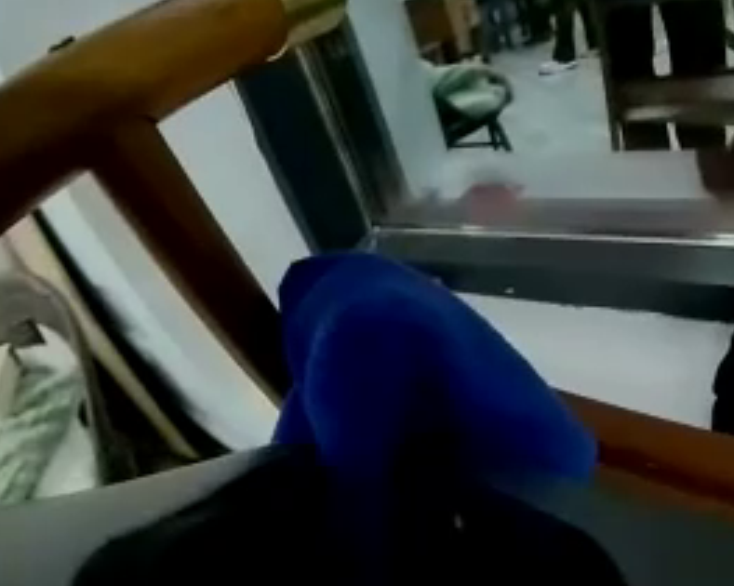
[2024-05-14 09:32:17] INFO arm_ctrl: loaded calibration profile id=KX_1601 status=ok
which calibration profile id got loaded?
KX_1601
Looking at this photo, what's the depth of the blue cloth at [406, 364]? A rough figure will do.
0.09 metres.
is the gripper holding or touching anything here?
I can't make out the gripper clearly, but a blue fabric-like object sits right above the dark shape at the bottom edge and may be touching it.
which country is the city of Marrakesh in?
Morocco
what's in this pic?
A blurry, tilted indoor view with a blue fabric-like object in the middle, wooden bars on the left, and a framed glass or mirror-like panel behind showing a chair and people's legs.
